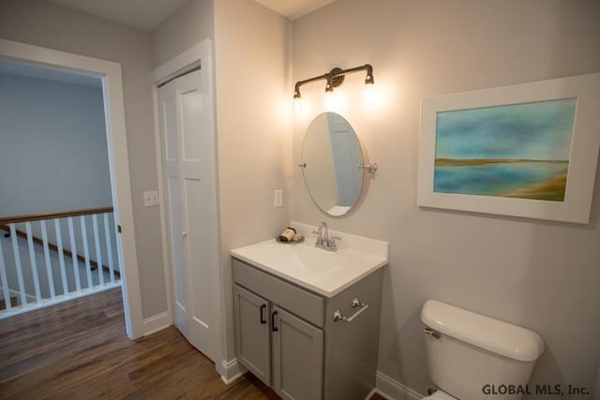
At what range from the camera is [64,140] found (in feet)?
11.2

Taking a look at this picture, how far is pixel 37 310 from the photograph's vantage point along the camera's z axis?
2.62m

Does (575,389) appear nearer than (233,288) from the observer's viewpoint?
Yes

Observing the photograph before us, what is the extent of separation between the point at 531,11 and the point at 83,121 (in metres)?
4.59

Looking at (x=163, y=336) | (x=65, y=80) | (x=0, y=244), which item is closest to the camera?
(x=163, y=336)

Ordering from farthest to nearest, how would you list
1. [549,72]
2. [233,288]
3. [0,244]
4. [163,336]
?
[0,244]
[163,336]
[233,288]
[549,72]

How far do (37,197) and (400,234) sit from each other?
13.8 feet

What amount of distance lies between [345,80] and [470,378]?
1.71 metres

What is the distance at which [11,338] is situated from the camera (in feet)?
7.27

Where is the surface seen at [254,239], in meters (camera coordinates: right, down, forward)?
(-0.32, 0.28, 1.88)

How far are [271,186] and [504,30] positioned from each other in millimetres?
1502

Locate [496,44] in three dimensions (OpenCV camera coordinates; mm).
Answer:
(864, -685, 1157)

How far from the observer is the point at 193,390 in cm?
172

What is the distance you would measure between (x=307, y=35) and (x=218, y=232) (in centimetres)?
149

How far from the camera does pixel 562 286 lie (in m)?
1.09

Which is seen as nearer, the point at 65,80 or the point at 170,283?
the point at 170,283

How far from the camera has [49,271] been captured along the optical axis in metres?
2.73

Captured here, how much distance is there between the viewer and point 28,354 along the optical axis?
2.04m

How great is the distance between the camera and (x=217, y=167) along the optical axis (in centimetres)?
162

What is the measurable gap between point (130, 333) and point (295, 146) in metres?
2.07

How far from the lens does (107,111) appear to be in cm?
198

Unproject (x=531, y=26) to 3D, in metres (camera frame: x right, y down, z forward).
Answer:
(0.95, -0.71, 1.08)

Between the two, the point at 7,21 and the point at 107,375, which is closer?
the point at 7,21
